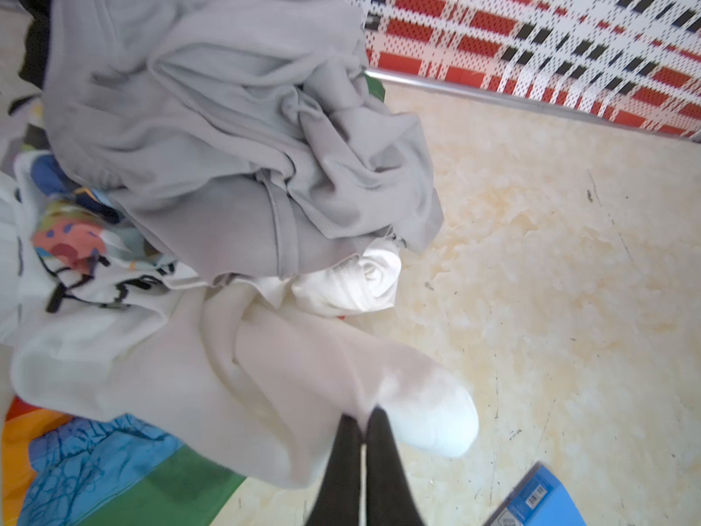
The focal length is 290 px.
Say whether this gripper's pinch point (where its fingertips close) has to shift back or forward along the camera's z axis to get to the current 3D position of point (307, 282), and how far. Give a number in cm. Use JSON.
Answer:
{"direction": "forward", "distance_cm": 7.8}

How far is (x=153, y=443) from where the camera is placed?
0.200 meters

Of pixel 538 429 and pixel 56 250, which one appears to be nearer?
pixel 56 250

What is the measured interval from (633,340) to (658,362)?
0.037 m

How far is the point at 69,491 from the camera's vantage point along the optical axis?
18.6cm

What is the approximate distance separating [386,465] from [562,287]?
378mm

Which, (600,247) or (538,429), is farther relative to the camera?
(600,247)

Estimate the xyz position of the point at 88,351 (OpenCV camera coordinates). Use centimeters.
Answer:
(-13.7, 4.3, 16.0)

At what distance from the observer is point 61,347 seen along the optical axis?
157 millimetres

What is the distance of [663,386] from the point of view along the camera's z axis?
0.331m

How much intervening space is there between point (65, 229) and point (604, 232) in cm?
56.3

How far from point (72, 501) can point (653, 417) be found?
522 mm

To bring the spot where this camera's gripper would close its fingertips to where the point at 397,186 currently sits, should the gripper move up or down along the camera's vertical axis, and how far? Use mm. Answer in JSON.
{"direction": "up", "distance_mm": 95}

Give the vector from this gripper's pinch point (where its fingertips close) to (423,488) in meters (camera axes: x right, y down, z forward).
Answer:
(0.058, 0.125, 0.149)

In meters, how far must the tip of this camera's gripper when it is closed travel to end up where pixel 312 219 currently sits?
0.103

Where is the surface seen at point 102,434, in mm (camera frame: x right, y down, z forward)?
(-160, 103, 198)

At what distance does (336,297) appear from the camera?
6.85 inches

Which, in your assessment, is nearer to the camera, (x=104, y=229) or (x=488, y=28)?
(x=104, y=229)

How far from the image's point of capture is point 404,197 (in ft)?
0.621

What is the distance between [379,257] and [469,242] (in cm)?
20.8

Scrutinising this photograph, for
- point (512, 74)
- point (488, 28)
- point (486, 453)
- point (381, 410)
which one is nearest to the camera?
point (381, 410)

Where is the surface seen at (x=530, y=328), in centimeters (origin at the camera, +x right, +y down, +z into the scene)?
(20.1, 6.8, 32.0)

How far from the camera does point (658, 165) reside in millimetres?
492

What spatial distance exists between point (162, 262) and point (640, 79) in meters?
0.747

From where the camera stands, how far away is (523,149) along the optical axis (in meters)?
0.426

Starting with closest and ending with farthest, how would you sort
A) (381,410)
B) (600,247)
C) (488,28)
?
(381,410) → (600,247) → (488,28)

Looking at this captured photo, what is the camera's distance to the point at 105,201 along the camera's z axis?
0.155 m
